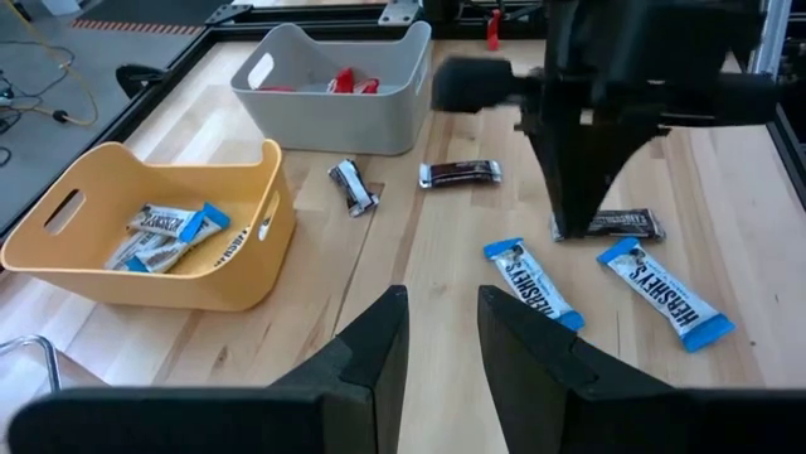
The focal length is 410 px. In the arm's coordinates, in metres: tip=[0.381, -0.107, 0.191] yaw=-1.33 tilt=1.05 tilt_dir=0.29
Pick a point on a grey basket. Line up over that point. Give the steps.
Grey basket: at (311, 119)
Spot straight below the gripper: below the picture
Offset right in the picture ≈ -0.120 m
Offset up in the picture ≈ 0.297 m
Picture right, in the arm's axes = (cos(yaw), sin(yaw)) = (cos(-1.33), sin(-1.33)) = (0.238, -0.971)
Picture up, in the arm's axes = (-sin(yaw), cos(yaw)) = (0.971, 0.238)
Move = offset right · picture right + offset up · picture up = -0.120 · (0.238, -0.971) + 0.297 · (0.971, 0.238) = (0.260, 0.187) m
New position = tip + move = (0.381, -0.107) + (0.260, 0.187) = (0.641, 0.080) m
Length of the move = √(0.260² + 0.187²) = 0.320 m
Lined up before the move (within 0.02 m)? 0.320 ≥ 0.02, so no
